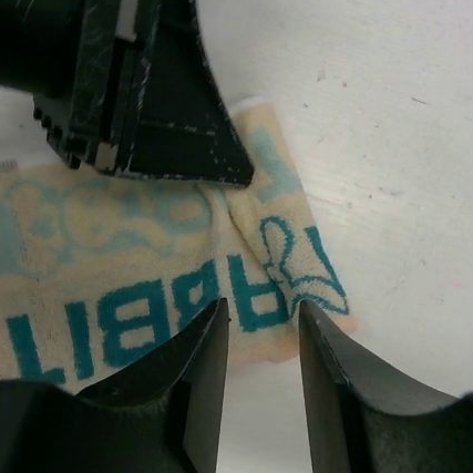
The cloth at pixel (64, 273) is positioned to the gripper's left.
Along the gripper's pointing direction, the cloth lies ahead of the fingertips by 6.0 cm.
